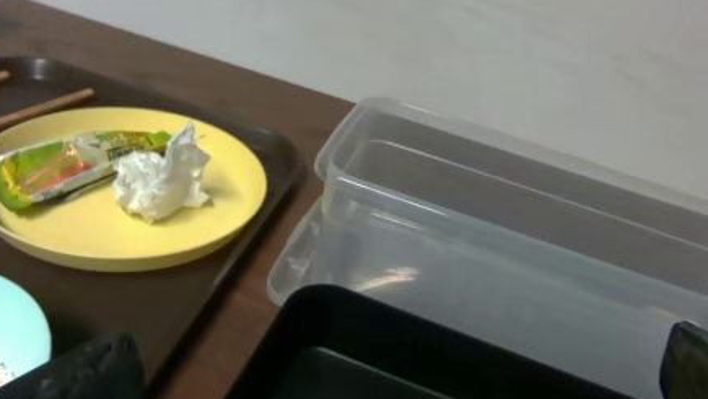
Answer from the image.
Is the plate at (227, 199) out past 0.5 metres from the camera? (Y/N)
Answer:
N.
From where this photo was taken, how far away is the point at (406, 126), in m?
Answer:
0.372 metres.
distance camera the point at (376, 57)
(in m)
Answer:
0.579 metres.
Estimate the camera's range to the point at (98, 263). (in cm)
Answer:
31.2 centimetres.
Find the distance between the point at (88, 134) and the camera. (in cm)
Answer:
39.4 centimetres.
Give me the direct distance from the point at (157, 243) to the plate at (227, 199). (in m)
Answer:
0.065 metres.
